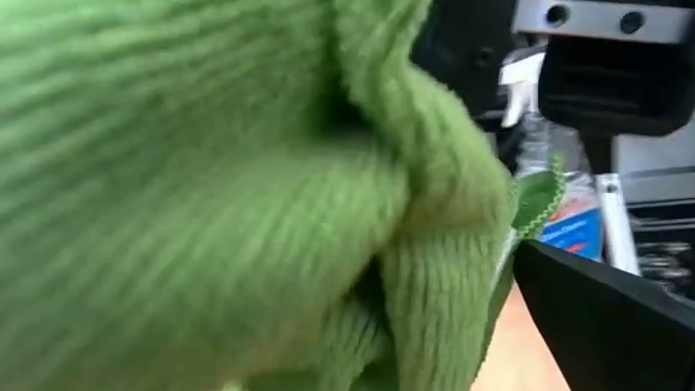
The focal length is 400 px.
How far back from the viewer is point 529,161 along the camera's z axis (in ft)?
1.481

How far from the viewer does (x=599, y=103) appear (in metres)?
0.132

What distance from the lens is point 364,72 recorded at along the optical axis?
60 millimetres

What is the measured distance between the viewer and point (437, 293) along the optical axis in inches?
2.80

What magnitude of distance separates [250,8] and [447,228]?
4.8cm

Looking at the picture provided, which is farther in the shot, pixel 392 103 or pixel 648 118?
pixel 648 118

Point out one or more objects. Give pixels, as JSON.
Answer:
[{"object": "towel", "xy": [189, 177]}]

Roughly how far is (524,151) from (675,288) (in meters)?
0.313

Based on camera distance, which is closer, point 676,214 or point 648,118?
point 648,118

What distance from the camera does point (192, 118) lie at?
0.052 m

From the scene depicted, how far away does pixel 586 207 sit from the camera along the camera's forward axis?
0.466 meters

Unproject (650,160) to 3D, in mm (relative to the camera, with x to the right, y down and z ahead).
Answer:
(1677, -197, 2232)

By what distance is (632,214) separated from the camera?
553 mm

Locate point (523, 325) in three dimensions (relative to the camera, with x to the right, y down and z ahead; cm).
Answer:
(20.1, 14.8, 46.2)

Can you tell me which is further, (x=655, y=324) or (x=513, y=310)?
(x=513, y=310)

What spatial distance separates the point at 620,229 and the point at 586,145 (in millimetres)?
110

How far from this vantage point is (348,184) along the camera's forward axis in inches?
2.39

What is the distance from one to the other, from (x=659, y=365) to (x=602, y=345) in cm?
1.2
